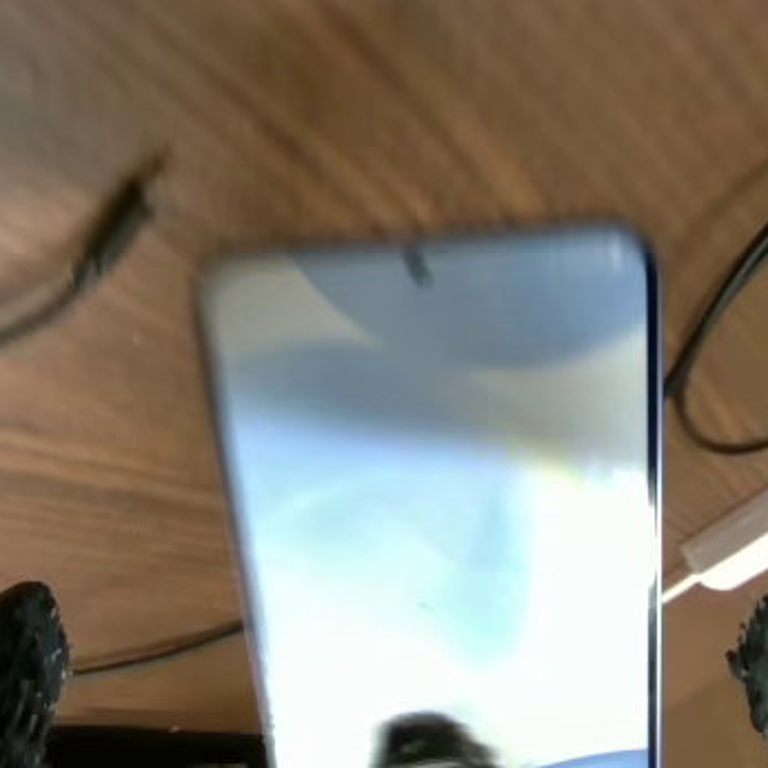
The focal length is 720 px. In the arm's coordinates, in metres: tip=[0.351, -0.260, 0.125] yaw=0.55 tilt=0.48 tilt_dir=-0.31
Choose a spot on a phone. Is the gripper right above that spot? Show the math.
Phone: at (502, 593)
Going straight down, the gripper lands at: (248, 141)
Offset right in the picture ≈ 0.023 m
Offset up in the picture ≈ -0.035 m
Picture right, in the arm's axes = (cos(yaw), sin(yaw)) = (cos(0.55), sin(0.55)) = (0.853, 0.523)
Picture up, in the arm's axes = (-sin(yaw), cos(yaw)) = (-0.523, 0.853)
Move = offset right * picture right + offset up * picture up = 0.023 * (0.853, 0.523) + (-0.035) * (-0.523, 0.853) = (0.038, -0.018) m
Goal = tip + move = (0.351, -0.260) + (0.038, -0.018) = (0.389, -0.278) m
Distance to move = sqrt(0.038^2 + (-0.018)^2) = 0.042 m
Lined up (within 0.02 m)? 0.042 >= 0.02, so no
